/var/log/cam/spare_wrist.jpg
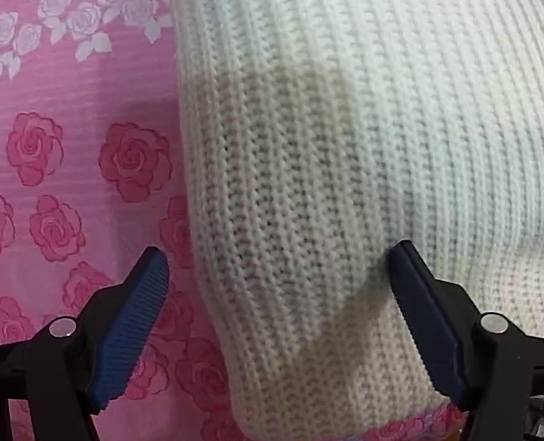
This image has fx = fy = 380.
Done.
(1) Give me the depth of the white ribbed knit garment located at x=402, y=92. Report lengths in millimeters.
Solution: The distance from the camera to the white ribbed knit garment located at x=402, y=92 is 110 millimetres.
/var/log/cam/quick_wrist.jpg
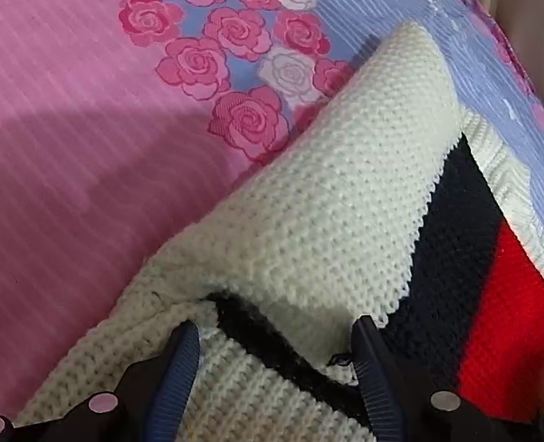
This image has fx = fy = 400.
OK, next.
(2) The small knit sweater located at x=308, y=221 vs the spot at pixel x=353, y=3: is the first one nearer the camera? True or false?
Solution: True.
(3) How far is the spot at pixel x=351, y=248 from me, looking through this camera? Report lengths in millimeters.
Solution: Looking through the camera, the spot at pixel x=351, y=248 is about 131 millimetres away.
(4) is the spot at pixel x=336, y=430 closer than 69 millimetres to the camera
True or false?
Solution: False.
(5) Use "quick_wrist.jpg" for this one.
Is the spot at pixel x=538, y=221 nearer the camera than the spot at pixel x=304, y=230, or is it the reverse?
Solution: Comparing the spot at pixel x=538, y=221 with the spot at pixel x=304, y=230, the nearer to the camera is the spot at pixel x=304, y=230.
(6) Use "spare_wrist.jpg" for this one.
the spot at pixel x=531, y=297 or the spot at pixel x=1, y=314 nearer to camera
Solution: When the spot at pixel x=531, y=297 and the spot at pixel x=1, y=314 are compared by distance to the camera, the closer is the spot at pixel x=531, y=297.
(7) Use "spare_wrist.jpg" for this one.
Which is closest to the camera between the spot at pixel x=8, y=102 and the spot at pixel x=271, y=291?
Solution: Between the spot at pixel x=8, y=102 and the spot at pixel x=271, y=291, the one that comes first in depth is the spot at pixel x=271, y=291.
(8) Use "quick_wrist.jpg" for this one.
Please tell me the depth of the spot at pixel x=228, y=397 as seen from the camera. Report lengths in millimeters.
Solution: Looking through the camera, the spot at pixel x=228, y=397 is about 121 millimetres away.
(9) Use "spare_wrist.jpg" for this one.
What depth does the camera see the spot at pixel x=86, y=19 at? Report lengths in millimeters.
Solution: The spot at pixel x=86, y=19 is at a depth of 175 millimetres.
